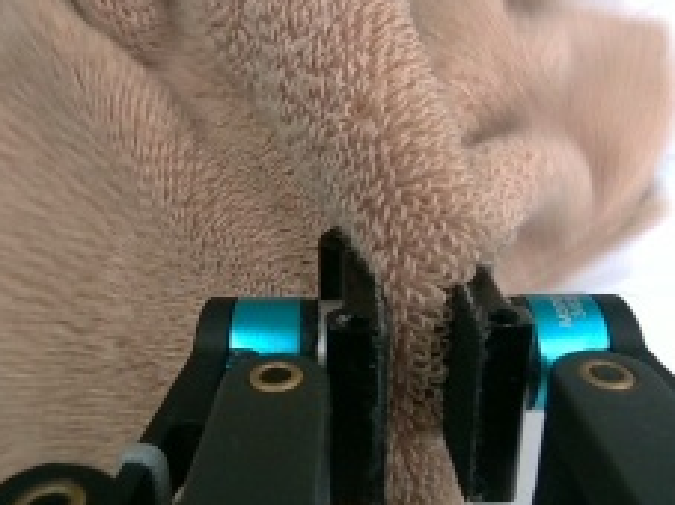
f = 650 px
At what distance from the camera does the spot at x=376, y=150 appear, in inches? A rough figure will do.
4 in
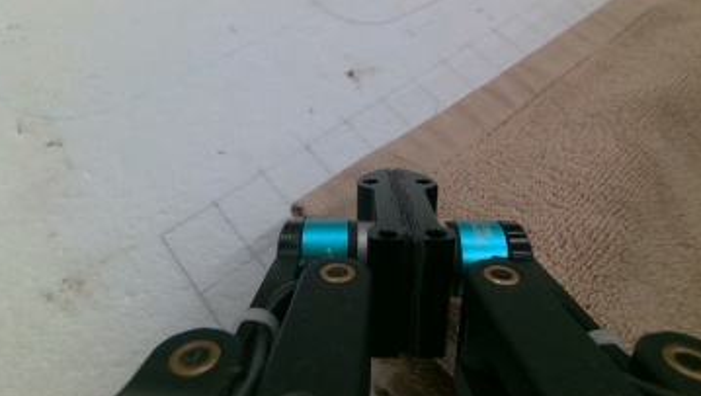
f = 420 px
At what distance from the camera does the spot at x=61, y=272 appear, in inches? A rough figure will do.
5 in
